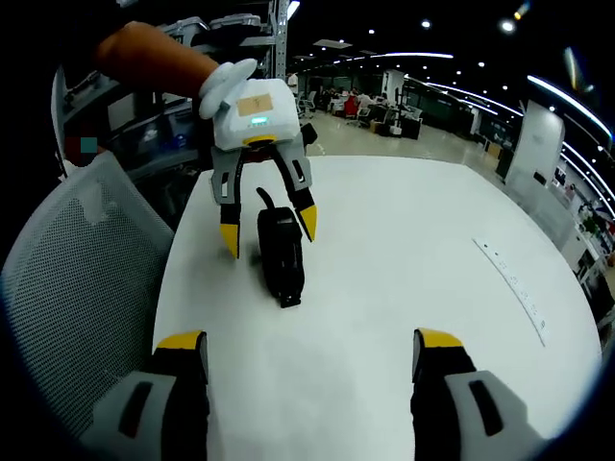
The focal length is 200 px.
Camera-to-pixel (338, 152) range? Use a full sentence. Answer: The distance between the lens and pixel (338, 152) is 109.4 inches.
distance camera pixel (256, 155)
Use a full sentence. Answer: The camera is separated from pixel (256, 155) by 8.2 inches.
Pixel (445, 246) is less than 6 inches from camera, true? Write 1 for yes and 0 for no. Answer: 0
How big is the depth gap between pixel (402, 257) and pixel (382, 356)? Use a full sentence. Answer: From the viewpoint, pixel (402, 257) is farther than pixel (382, 356) by approximately 4.4 inches.
Pixel (402, 125) or pixel (431, 154), farther from camera? Use a full sentence. Answer: Of the pair pixel (402, 125) and pixel (431, 154), the one farther out is pixel (402, 125).
